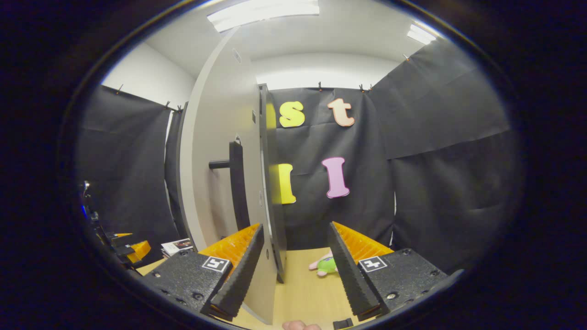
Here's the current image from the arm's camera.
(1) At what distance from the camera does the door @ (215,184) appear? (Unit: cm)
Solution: Approx. 14.9 cm
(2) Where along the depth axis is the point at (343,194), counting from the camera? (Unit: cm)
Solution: Approx. 88.0 cm
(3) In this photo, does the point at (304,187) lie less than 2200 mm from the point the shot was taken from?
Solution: Yes
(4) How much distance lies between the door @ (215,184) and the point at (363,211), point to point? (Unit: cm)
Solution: Approx. 96.8 cm
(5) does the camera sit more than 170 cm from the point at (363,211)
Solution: No
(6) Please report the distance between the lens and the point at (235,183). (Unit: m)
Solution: Approx. 0.149 m
